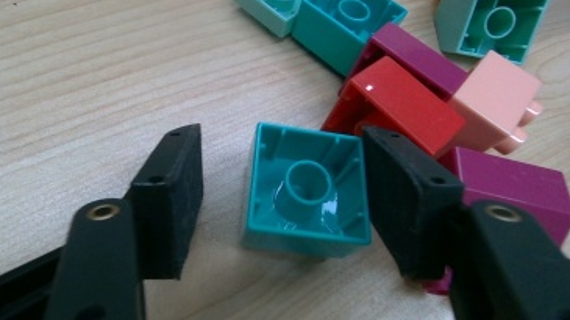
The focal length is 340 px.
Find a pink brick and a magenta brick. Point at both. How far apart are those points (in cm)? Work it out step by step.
Pink brick: at (498, 100), depth ≈ 10.5 cm
Magenta brick: at (516, 186), depth ≈ 8.9 cm
Difference in the image plane ≈ 2.6 cm
Depth difference = 10.5 - 8.9 = 1.6 cm
Distance = √(difference in the image plane² + depth difference²) = √(2.6² + 1.6²) = 3.1 cm
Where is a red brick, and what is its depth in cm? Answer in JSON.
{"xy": [394, 105], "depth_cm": 9.9}
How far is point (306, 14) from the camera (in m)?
0.134
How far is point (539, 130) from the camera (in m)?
0.144
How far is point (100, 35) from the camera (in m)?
0.138
